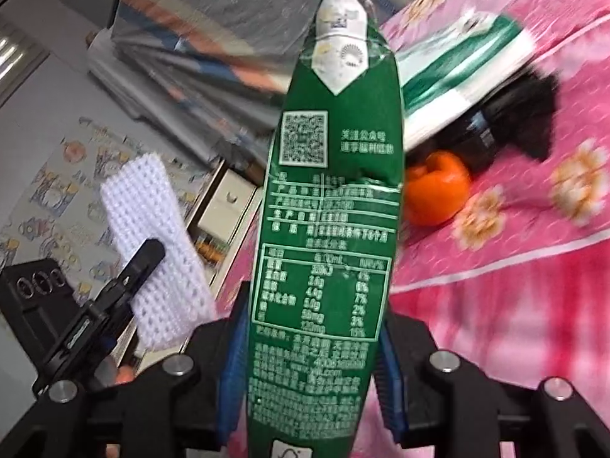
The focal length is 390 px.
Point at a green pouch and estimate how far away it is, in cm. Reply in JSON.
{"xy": [334, 174], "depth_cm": 9.7}
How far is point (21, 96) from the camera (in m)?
2.272
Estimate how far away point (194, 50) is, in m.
2.039
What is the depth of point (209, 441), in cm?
6.5
